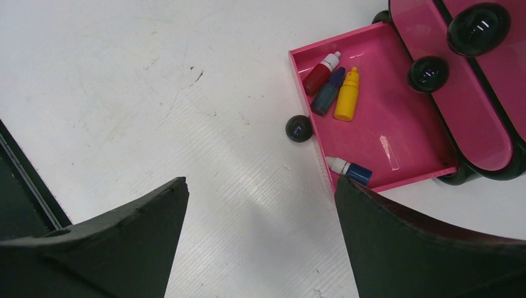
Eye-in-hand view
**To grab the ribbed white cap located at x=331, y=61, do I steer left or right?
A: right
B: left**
A

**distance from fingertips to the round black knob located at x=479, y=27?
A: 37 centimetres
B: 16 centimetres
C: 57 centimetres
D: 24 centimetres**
B

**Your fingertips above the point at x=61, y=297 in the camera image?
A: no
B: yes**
B

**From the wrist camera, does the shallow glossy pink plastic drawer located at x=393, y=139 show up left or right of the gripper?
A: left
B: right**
B

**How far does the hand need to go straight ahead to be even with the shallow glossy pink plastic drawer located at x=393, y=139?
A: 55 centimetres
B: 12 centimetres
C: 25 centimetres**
B

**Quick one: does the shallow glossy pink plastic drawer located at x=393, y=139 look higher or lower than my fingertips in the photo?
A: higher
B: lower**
A

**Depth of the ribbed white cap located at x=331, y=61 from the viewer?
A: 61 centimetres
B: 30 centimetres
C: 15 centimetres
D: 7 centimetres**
B

